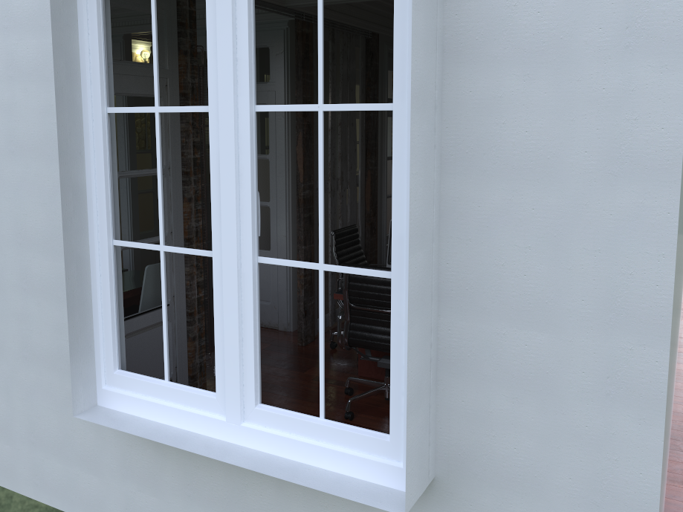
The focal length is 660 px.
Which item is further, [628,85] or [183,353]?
[183,353]

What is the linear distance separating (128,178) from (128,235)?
35 centimetres

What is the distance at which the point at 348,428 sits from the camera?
2.34 meters

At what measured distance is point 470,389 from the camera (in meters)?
2.22

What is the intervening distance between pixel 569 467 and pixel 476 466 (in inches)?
12.0

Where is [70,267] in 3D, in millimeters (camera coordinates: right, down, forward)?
(-1109, 44, 2708)

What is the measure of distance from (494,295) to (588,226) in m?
0.37

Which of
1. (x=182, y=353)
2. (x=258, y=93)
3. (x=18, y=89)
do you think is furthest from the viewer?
(x=258, y=93)

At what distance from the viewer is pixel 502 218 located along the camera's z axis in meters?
2.06

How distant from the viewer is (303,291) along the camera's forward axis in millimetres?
5616

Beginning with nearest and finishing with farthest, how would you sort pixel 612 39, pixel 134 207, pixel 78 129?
1. pixel 612 39
2. pixel 78 129
3. pixel 134 207

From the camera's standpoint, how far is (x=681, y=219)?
2.27 metres

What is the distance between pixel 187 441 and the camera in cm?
260

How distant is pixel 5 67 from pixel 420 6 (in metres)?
2.17

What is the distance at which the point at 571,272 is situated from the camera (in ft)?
6.52

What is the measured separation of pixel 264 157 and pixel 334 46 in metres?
1.17

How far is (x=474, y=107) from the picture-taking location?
204 cm

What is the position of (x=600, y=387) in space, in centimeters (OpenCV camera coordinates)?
(78, 40, 201)

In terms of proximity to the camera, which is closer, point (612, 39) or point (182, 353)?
point (612, 39)

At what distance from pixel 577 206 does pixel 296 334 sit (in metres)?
4.31

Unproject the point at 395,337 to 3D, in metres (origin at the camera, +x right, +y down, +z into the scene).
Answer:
(0.18, 0.27, 2.18)

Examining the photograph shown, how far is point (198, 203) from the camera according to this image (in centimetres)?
444

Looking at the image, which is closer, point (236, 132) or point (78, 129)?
point (236, 132)
